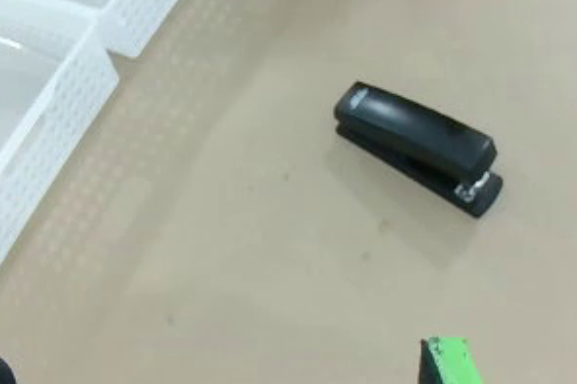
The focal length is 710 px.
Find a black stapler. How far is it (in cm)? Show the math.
Location: (425, 143)
Edges: (345, 93), (500, 188)
Apparent span = √((500 - 345)² + (188 - 93)²) = 182 px
Real span ≈ 11.8 cm
Depth = focal length · real span / apparent span = 710 · 11.8 / 182 = 46.0 cm
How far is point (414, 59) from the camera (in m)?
0.510
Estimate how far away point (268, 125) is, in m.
0.511
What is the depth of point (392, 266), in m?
0.448
